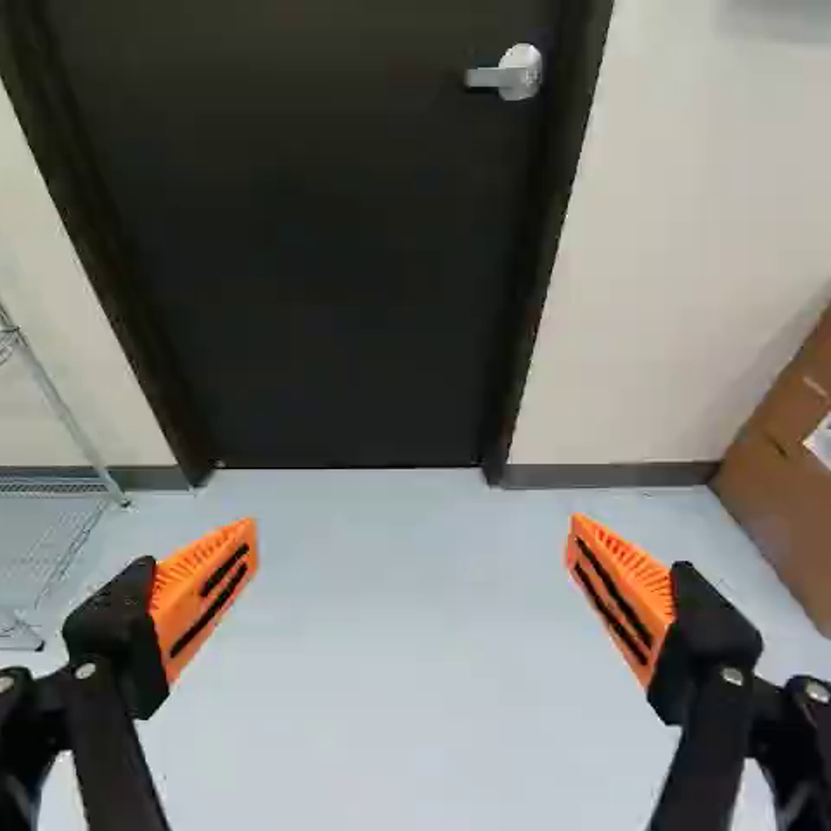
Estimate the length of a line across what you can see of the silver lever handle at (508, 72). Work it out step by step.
True span ≈ 12.8 cm
Edge pixels: (466, 72), (542, 72)
Span in the image = 542 - 466 = 76 px
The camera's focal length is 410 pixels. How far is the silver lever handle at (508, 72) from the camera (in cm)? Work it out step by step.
Depth = focal length * true span / span in the image = 410 * 12.8 / 76 = 69.1 cm
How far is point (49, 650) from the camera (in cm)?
92.3
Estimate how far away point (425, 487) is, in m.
1.31
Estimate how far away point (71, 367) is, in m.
1.08
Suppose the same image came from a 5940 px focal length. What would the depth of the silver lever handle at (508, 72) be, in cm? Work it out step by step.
Depth = focal length * true span / span in the image = 5940 * 12.8 / 76 = 1000.4 cm
